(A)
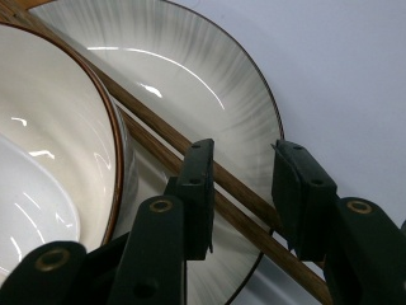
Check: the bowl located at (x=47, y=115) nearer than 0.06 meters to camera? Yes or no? No
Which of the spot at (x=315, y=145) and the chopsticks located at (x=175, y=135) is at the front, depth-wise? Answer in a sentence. When the spot at (x=315, y=145) and the chopsticks located at (x=175, y=135) are compared by distance to the camera, the closer is the chopsticks located at (x=175, y=135).
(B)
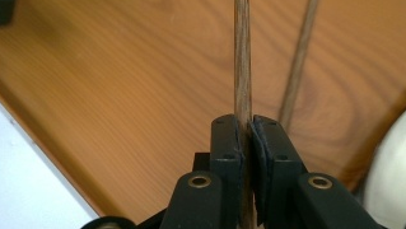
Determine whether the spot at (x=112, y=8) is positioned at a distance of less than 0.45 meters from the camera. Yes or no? Yes
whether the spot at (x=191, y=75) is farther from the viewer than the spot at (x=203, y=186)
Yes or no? Yes
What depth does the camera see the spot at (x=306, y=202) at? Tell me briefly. The spot at (x=306, y=202) sits 0.063 meters from the camera.
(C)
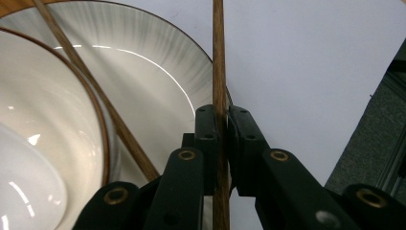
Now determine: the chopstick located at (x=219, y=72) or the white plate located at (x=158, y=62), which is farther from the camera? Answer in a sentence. Comparing how far the chopstick located at (x=219, y=72) and the white plate located at (x=158, y=62) are from the camera, the farther is the white plate.
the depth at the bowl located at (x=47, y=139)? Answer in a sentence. Looking through the camera, the bowl located at (x=47, y=139) is about 0.120 meters away.
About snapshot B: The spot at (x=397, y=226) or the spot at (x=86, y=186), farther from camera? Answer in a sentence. Comparing the spot at (x=86, y=186) and the spot at (x=397, y=226), the more distant object is the spot at (x=86, y=186).
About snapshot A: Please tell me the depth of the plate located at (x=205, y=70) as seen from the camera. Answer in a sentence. Measured from the camera, the plate located at (x=205, y=70) is 0.151 meters away.
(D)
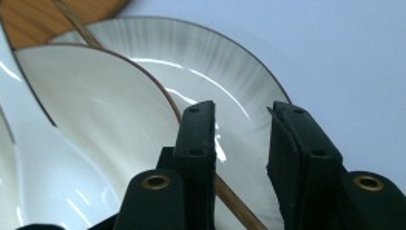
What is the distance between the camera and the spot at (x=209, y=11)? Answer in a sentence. The spot at (x=209, y=11) appears at a camera distance of 0.251 meters.
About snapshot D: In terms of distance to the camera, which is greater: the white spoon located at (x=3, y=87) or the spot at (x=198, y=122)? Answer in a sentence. Between the white spoon located at (x=3, y=87) and the spot at (x=198, y=122), the one lying at greater depth is the white spoon located at (x=3, y=87).
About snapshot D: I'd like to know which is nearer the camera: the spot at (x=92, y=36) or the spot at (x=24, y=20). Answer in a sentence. Of the spot at (x=92, y=36) and the spot at (x=24, y=20), the camera is closer to the spot at (x=92, y=36).
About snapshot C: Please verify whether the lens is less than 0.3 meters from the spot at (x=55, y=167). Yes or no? Yes
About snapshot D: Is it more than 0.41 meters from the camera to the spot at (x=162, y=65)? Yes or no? No
